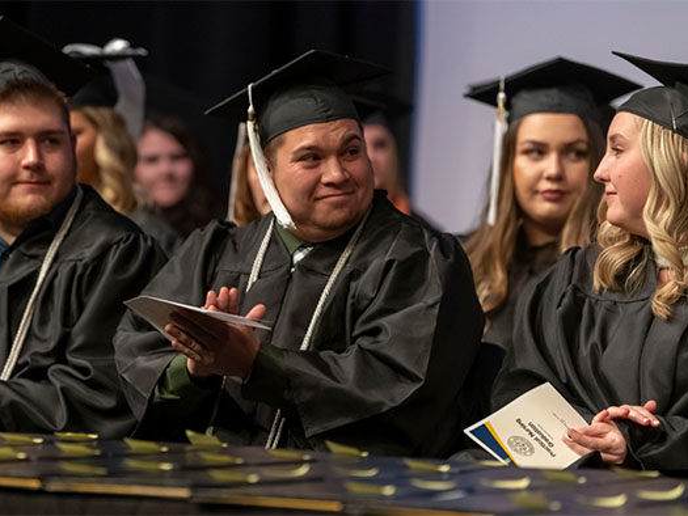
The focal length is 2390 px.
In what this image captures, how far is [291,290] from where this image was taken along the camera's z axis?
614 cm

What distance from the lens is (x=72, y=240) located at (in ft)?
22.8

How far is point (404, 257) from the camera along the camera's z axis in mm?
6016

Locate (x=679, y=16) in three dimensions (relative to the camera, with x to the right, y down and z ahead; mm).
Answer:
(1290, -929, 9188)

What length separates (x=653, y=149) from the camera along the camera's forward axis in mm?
5684

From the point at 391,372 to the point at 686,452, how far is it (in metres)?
0.83

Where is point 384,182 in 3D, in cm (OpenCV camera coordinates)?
(17, -31, 998)

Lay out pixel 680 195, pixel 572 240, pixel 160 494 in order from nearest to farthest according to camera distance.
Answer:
pixel 160 494 → pixel 680 195 → pixel 572 240

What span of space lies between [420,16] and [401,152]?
0.73 m

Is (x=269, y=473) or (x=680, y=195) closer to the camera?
(x=269, y=473)

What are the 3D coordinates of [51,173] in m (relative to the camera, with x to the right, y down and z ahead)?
(-0.86, -0.25, 7.01)

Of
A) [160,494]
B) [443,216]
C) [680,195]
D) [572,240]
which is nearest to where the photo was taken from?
[160,494]

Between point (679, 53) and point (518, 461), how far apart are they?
4061 mm

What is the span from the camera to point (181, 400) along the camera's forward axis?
19.4ft

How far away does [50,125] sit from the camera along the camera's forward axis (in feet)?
23.0

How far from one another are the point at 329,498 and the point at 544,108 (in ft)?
14.7

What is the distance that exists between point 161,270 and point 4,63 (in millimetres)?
1040

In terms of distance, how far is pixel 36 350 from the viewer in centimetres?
659

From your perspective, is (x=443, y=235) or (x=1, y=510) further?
(x=443, y=235)

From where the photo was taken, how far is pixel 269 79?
633cm

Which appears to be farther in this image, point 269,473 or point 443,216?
point 443,216

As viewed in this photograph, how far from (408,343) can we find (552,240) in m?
2.46

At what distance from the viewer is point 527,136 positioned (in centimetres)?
808
